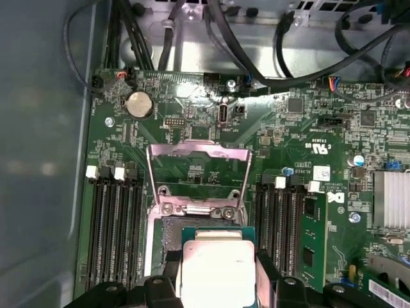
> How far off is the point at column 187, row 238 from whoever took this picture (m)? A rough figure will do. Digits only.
0.15
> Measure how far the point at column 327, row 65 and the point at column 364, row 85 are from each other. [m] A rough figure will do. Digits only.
0.03
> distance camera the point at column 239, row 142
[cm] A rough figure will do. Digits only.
20
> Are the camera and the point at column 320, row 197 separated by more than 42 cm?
no
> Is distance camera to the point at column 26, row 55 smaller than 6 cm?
no
